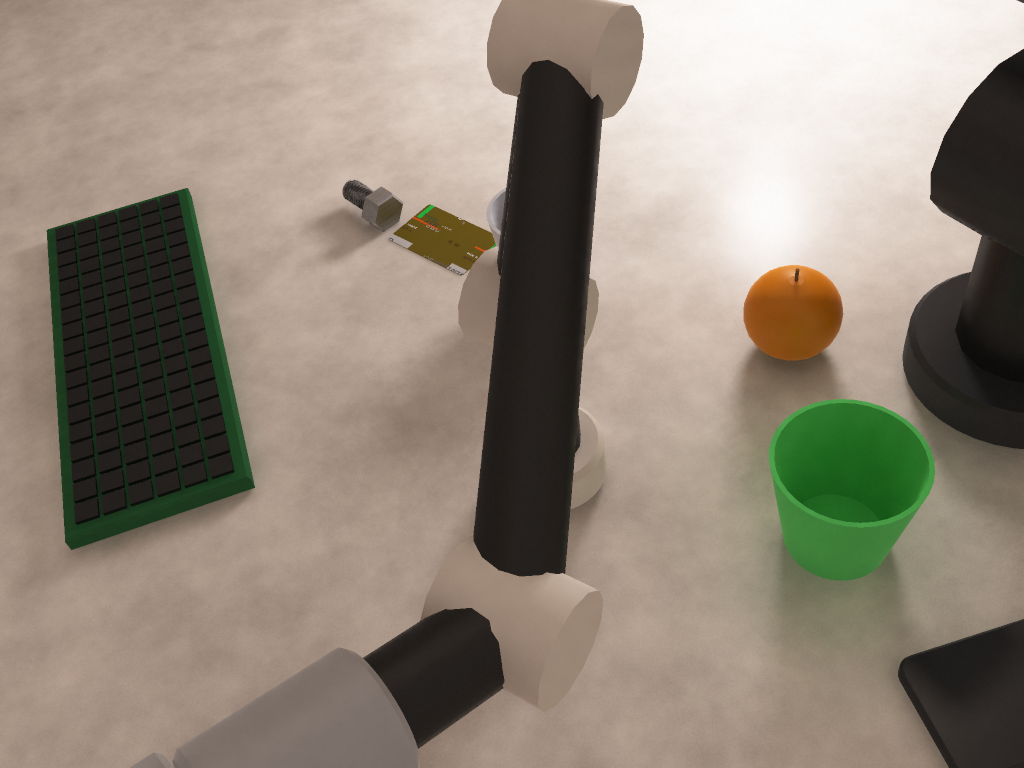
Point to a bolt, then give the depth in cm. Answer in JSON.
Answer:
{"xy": [374, 204], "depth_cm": 89.3}

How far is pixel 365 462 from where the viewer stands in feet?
2.462

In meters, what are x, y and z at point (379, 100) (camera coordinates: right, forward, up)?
(-0.131, 1.049, 0.281)

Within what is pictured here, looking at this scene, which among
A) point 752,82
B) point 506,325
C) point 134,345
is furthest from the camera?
point 752,82

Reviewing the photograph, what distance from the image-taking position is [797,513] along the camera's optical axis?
0.599 metres

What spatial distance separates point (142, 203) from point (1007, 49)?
2.647ft

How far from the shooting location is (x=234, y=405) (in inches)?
30.89

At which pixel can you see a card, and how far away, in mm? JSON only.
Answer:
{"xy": [444, 239], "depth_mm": 898}

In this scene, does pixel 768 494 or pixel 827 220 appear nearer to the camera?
pixel 768 494

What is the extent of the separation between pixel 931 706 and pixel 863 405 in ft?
0.568

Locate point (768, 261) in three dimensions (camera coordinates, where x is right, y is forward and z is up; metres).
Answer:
(0.202, 0.836, 0.097)

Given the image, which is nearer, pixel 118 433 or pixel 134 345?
pixel 118 433

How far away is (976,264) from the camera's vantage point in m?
0.670

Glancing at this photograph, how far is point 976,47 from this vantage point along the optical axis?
0.990 meters

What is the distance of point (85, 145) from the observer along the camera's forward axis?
105.8cm

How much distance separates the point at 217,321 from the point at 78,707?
0.322 meters

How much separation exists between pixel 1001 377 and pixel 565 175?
0.361 metres

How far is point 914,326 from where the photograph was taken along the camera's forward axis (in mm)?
728

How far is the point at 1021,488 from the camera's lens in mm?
674
